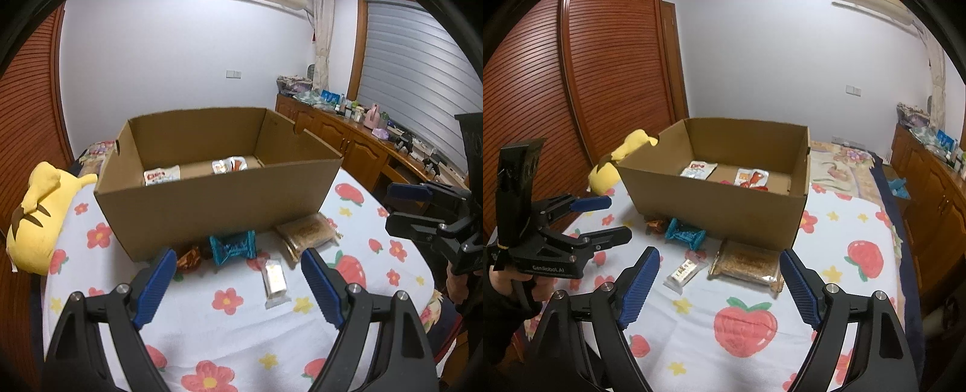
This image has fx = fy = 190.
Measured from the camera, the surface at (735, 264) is ten inches away.
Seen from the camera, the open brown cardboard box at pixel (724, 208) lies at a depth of nine inches.
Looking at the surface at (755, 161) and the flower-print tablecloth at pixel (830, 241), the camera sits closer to the flower-print tablecloth at pixel (830, 241).
